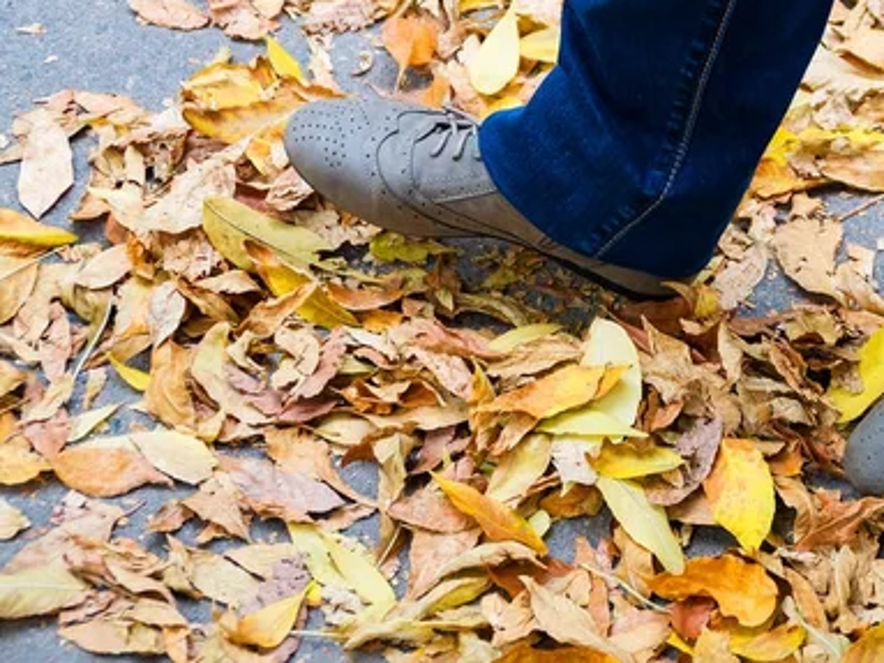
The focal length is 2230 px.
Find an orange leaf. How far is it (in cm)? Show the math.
Pixel: (723, 587)
Endpoints: (654, 576), (776, 597)
Apparent span = √((776 - 654)² + (597 - 576)²) = 124 px
Actual span ≈ 7.4 cm
Distance from the camera = focal length × actual span / apparent span = 2230 × 7.4 / 124 = 133.1 cm
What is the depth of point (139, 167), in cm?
157.3
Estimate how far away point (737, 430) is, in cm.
142.2
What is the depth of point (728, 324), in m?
1.497
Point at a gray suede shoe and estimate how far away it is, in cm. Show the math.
Pixel: (423, 179)
Endpoints: (294, 118), (668, 294)
Apparent span = √((668 - 294)² + (294 - 118)²) = 413 px
Actual span ≈ 27.4 cm
Distance from the camera = focal length × actual span / apparent span = 2230 × 27.4 / 413 = 147.9 cm
